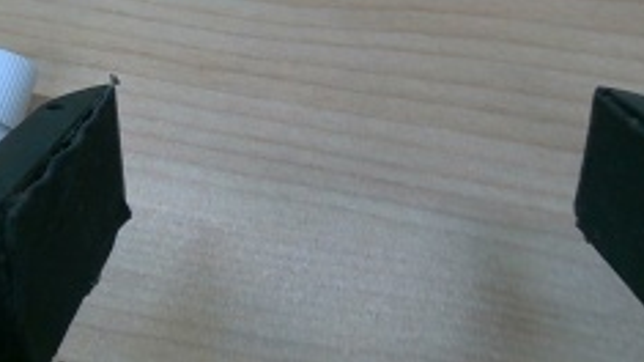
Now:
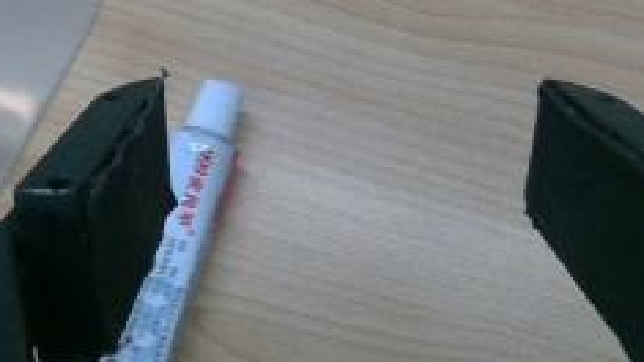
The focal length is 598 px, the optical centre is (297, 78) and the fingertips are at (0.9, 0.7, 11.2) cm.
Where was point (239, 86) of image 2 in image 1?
[39, 62]
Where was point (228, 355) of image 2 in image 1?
out of view
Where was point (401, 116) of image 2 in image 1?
[264, 83]
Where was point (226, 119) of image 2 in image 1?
[1, 99]
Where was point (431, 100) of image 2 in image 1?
[305, 58]
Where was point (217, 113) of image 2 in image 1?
out of view
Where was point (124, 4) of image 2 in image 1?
out of view
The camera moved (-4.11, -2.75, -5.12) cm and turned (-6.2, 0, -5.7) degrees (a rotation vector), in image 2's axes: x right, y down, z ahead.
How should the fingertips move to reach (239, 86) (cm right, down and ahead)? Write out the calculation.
In image 1: (39, 62)
Lens distortion: small
Corrected for the turn = (39, 62) rotated by (6.2, 0, 5.7) degrees = (42, -29)
Parallax in x = 42 − 239 = -197 px
Pixels from centre = 42 − 297 = -255 px
Depth = (focal length × move right − pixels from centre × move ahead) / parallax = (598 × (-4.11) − (-255) × (-5.12)) / (-197) = (-2457.78 − 1305.6) / (-197) = -3763.38 / (-197) = 19.1 cm
Right of the camera = (x − centre x) × depth / focal length = (239 − 297) × 19.1 / 598 = -1.9 cm
Down from the camera = (y − centre y) × depth / focal length = (86 − 78) × 19.1 / 598 = 0.3 cm
Offset = (right, down, depth) − fingertips = (-1.9, 0.3, 19.1) − (0.9, 0.7, 11.2) = (-2.8, -0.4, 7.9) cm
Between the fingers? no
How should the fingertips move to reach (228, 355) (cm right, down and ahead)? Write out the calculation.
In image 1: out of view, so can't triangulate
Depth ≈ 16.5 cm
Right of the camera = (x − centre x) × depth / focal length = (228 − 297) × 16.5 / 598 = -1.9 cm
Down from the camera = (y − centre y) × depth / focal length = (355 − 78) × 16.5 / 598 = 7.6 cm
Offset = (right, down, depth) − fingertips = (-1.9, 7.6, 16.5) − (0.9, 0.7, 11.2) = (-2.8, 6.9, 5.3) cm
Between the fingers? no
